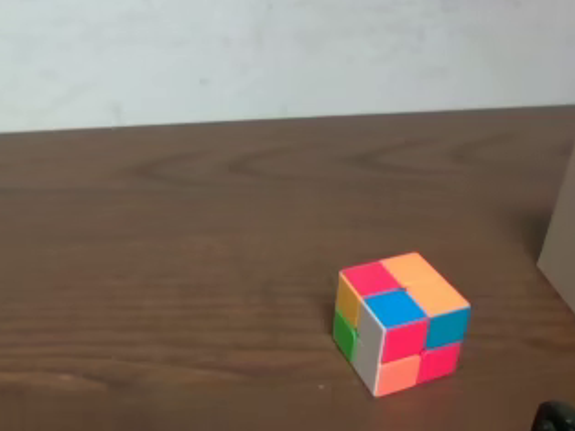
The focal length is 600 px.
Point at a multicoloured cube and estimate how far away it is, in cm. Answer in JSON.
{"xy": [401, 312], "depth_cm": 29.1}
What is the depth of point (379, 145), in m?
0.56
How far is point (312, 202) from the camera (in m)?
0.48
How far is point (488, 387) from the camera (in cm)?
31.6
